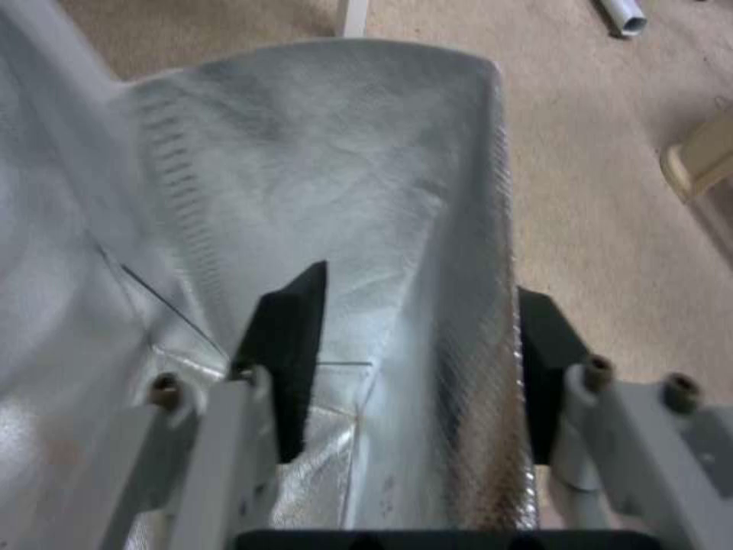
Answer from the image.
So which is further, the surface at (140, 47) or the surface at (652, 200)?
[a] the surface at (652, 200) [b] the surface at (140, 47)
a
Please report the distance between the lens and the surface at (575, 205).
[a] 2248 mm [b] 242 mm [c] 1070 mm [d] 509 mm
d
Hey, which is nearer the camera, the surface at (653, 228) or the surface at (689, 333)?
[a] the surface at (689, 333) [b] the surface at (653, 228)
a
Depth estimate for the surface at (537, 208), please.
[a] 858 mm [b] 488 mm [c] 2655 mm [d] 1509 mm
b
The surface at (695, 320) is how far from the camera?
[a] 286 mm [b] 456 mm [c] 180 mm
b
